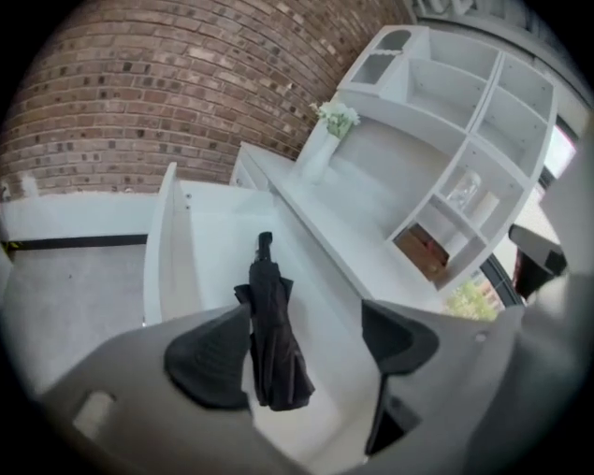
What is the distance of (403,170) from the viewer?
61.5 cm

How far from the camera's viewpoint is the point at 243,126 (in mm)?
597

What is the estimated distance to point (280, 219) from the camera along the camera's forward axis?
40.8 cm

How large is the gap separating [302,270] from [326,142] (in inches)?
18.09

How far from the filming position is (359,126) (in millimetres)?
742

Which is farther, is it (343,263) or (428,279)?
(428,279)

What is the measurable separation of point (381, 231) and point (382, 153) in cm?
52.8

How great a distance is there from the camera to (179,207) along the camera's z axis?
27.2cm

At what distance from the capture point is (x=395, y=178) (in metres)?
0.657

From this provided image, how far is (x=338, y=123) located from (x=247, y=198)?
1.291 ft

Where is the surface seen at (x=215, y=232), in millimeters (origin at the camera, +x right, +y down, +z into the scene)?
(-186, -11, 297)

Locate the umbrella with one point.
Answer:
(270, 335)

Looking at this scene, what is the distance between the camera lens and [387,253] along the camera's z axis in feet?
1.175

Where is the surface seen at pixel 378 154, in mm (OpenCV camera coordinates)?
(489, -502, 702)

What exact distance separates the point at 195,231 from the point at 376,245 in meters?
0.458

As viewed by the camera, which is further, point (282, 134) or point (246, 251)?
point (282, 134)

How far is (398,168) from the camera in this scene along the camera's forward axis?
63.1 centimetres

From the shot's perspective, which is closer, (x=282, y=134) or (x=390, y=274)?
(x=390, y=274)
